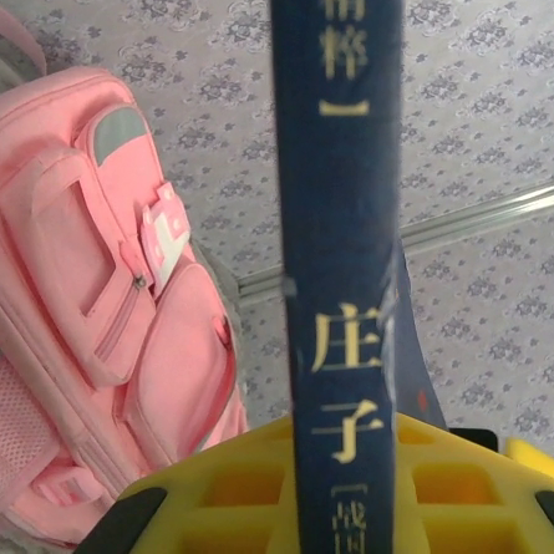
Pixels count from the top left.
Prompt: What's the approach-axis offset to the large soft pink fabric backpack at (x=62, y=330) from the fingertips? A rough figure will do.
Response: ~17 centimetres

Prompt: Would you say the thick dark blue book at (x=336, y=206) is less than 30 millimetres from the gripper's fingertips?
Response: nope

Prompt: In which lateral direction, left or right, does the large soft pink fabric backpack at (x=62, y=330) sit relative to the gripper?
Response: left

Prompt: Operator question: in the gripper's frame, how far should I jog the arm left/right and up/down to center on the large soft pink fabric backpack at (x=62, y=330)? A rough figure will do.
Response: left by 17 centimetres; down by 10 centimetres

